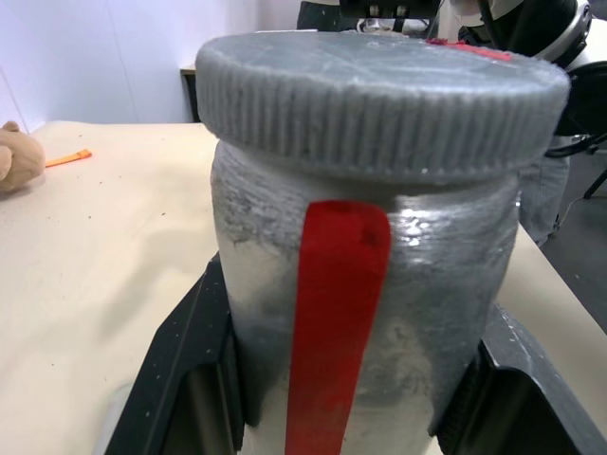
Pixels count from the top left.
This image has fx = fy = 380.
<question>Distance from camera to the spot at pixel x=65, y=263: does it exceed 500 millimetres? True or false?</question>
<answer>False</answer>
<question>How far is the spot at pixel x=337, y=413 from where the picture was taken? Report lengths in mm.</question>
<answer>Around 60 millimetres</answer>
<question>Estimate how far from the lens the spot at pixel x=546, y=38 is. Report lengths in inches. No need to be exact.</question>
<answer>Around 10 inches</answer>
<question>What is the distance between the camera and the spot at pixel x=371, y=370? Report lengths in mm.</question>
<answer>Around 56 millimetres</answer>
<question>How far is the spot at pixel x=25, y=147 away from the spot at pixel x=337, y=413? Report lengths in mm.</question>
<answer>Around 519 millimetres</answer>
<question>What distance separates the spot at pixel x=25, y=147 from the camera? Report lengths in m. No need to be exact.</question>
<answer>Around 0.44 metres</answer>
